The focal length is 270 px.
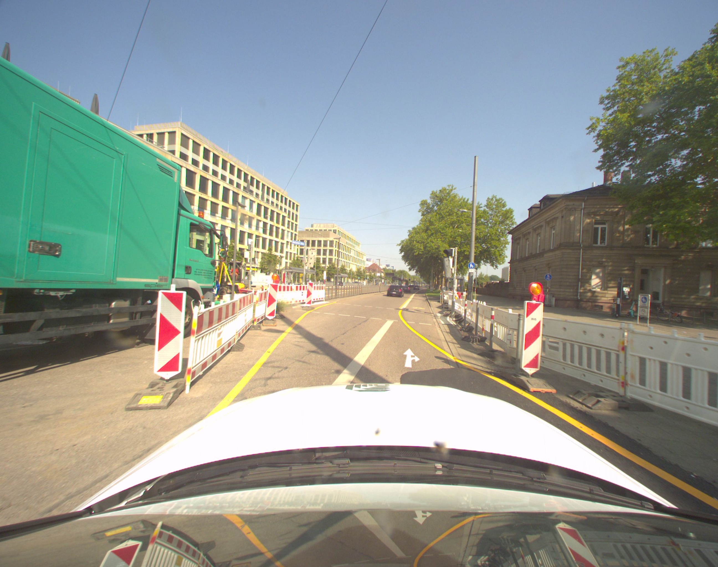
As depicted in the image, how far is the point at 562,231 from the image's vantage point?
24354mm

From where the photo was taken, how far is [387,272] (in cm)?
5473

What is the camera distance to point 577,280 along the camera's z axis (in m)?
23.4

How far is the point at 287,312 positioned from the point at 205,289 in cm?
665

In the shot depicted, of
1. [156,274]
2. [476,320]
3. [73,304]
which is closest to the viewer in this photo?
[73,304]

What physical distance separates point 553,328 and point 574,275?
948 inches

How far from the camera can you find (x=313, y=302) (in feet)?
47.4

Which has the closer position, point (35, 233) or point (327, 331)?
point (35, 233)

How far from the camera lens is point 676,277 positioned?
2169 cm

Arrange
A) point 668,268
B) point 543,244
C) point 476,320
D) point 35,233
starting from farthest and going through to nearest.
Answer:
point 543,244, point 668,268, point 476,320, point 35,233

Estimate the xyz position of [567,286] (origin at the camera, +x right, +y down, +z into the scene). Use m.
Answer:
(17.82, 0.42, 23.58)

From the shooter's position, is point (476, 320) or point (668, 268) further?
point (668, 268)

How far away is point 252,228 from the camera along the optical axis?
61.7 meters

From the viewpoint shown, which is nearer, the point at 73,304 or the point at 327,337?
the point at 73,304

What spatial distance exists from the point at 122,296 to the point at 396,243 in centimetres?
4593

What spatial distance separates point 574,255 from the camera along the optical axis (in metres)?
23.4

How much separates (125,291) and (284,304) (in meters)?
6.97

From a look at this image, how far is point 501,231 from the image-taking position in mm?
40903

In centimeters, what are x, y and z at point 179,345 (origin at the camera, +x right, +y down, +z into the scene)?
(-242, 83, 352)

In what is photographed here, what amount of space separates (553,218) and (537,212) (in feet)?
10.9

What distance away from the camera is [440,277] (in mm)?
73925

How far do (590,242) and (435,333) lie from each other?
23752 millimetres

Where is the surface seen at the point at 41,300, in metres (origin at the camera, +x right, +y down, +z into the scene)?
(-4.44, 0.25, 3.70)
